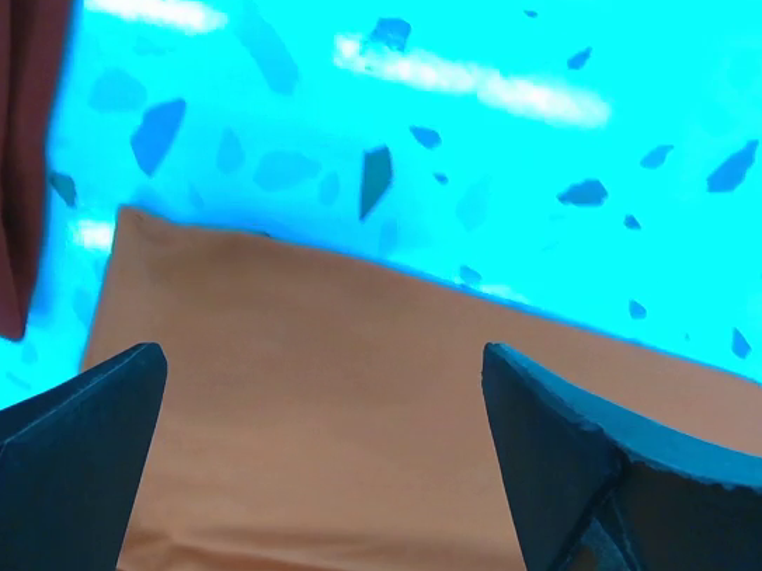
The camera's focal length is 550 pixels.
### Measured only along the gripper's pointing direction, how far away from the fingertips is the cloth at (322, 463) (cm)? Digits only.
0.9

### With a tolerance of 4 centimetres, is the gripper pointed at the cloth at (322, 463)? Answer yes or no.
No

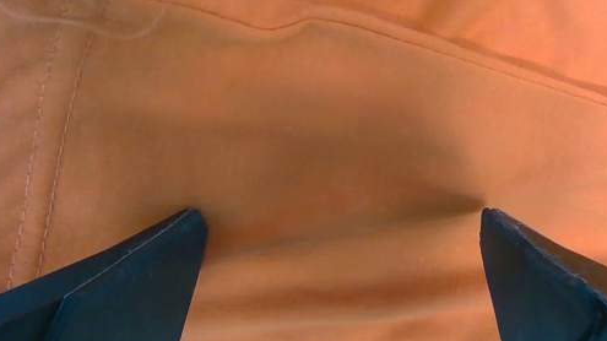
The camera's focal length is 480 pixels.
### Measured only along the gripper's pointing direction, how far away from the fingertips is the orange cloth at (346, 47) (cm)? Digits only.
3.0

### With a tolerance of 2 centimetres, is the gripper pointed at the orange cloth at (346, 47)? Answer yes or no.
No

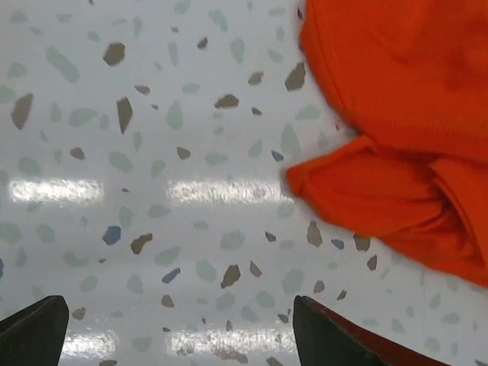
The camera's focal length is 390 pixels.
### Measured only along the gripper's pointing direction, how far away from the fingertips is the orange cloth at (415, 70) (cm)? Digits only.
21.3

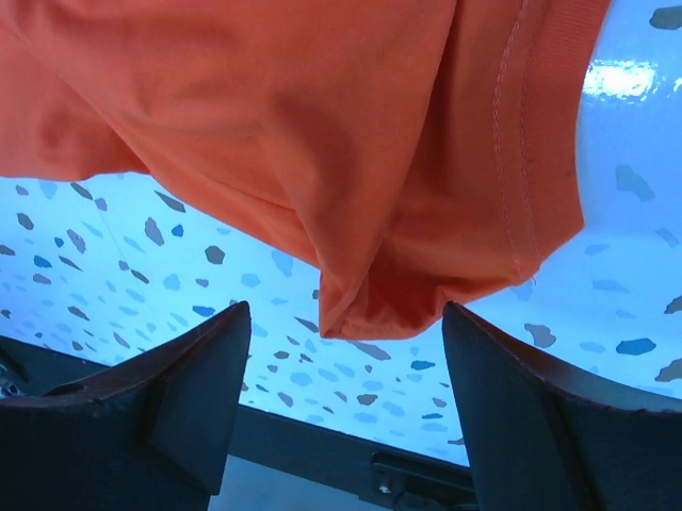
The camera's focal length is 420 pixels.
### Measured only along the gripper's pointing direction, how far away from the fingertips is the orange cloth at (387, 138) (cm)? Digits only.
3.9

